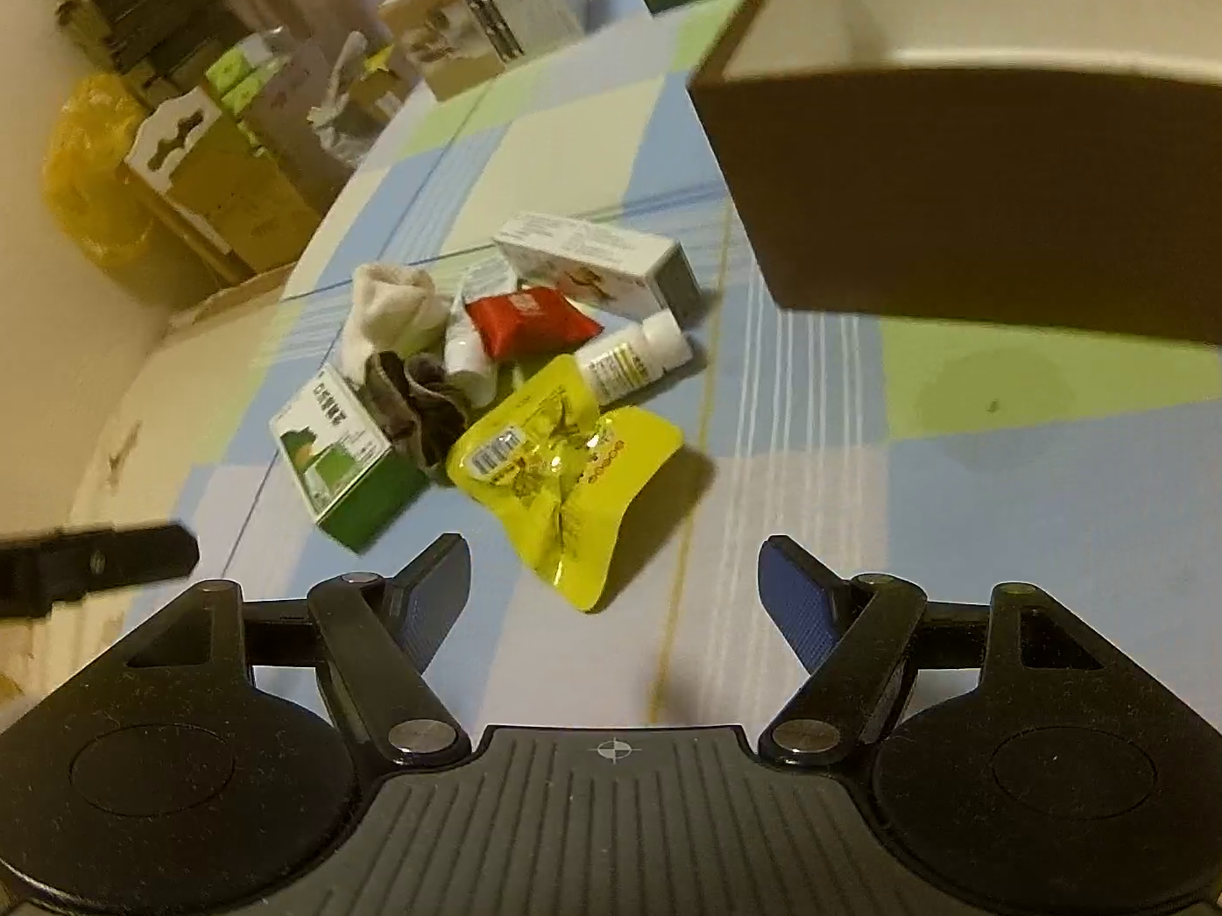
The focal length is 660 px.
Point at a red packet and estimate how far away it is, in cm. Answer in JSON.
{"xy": [525, 324], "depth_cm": 31.3}
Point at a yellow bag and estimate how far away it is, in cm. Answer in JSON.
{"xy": [91, 201], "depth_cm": 112.2}
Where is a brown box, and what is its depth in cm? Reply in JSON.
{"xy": [992, 110], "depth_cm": 16.0}
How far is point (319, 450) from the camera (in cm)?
31.8
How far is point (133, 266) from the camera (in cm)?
135.3
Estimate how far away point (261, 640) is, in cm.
8.0
